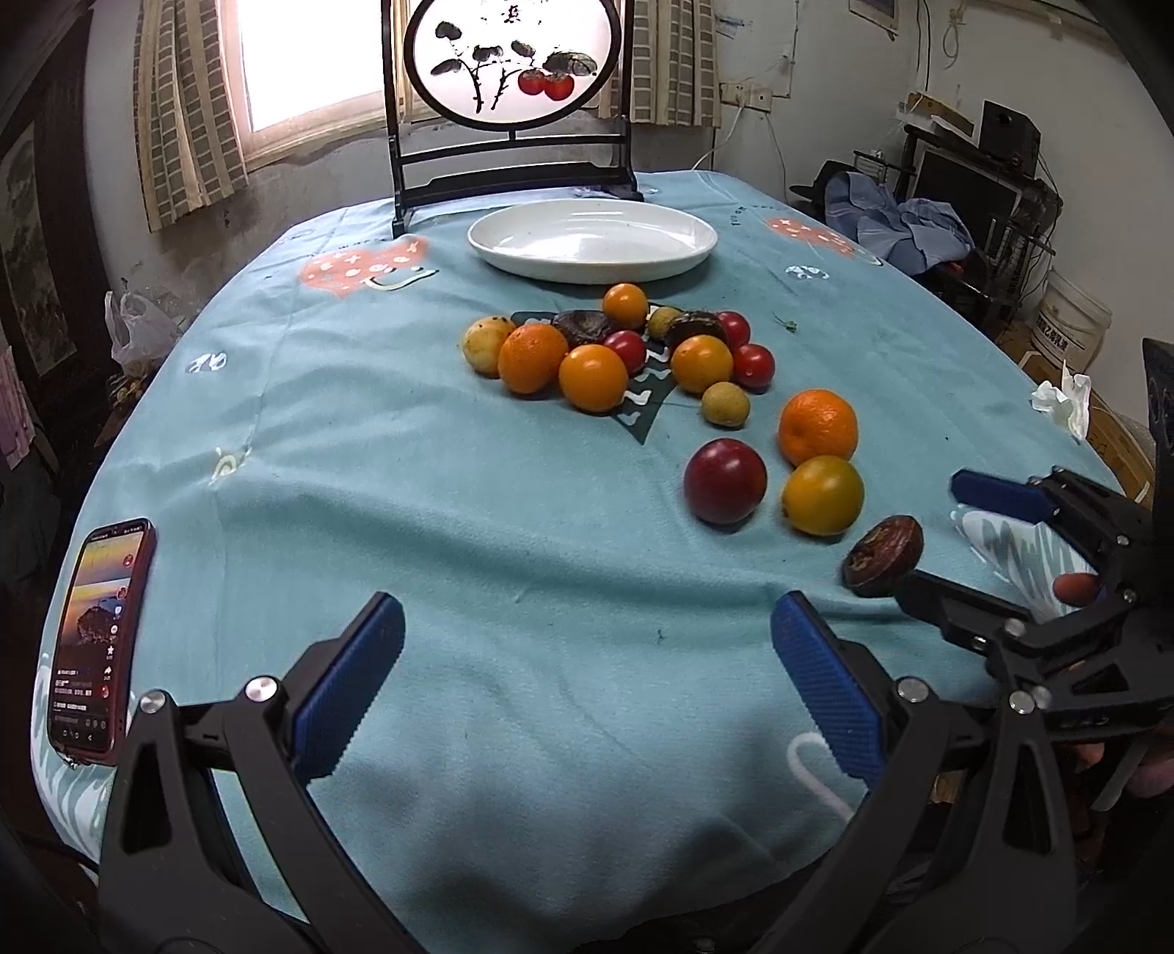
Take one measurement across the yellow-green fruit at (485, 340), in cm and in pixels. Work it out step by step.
Actual size ≈ 3.6 cm
Endpoints: (475, 369), (495, 316)
Apparent size = √((495 − 475)² + (369 − 316)²) = 57 px
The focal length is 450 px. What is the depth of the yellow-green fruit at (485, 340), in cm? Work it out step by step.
Depth = focal length × actual size / apparent size = 450 × 3.6 / 57 = 28.4 cm
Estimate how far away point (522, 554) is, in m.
0.182
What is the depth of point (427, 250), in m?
0.440
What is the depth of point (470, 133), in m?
0.937
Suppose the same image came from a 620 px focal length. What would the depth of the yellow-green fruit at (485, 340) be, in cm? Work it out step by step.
Depth = focal length × actual size / apparent size = 620 × 3.6 / 57 = 39.2 cm
